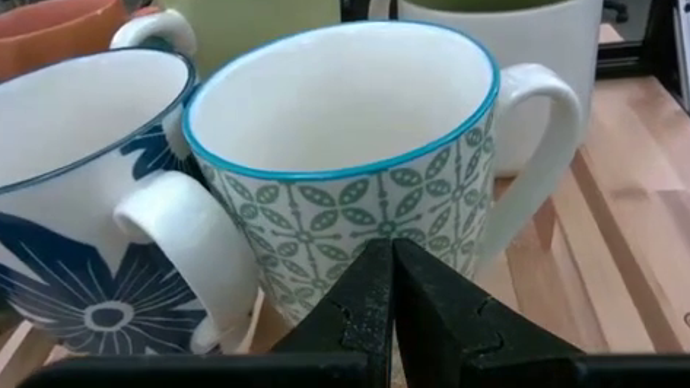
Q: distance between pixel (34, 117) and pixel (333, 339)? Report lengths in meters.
0.142
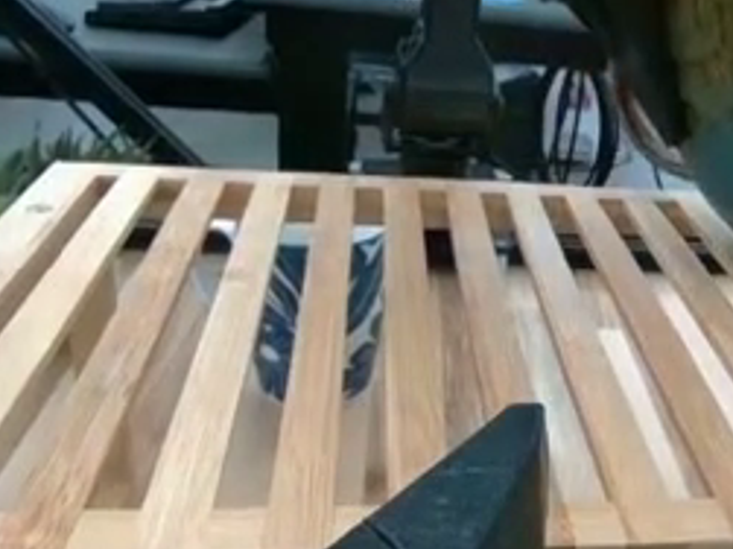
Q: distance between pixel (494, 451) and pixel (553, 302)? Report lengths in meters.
0.260
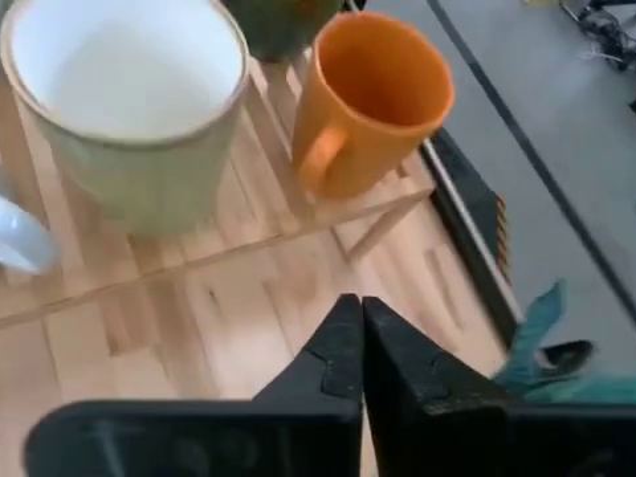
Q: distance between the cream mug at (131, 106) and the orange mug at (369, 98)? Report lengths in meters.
0.171
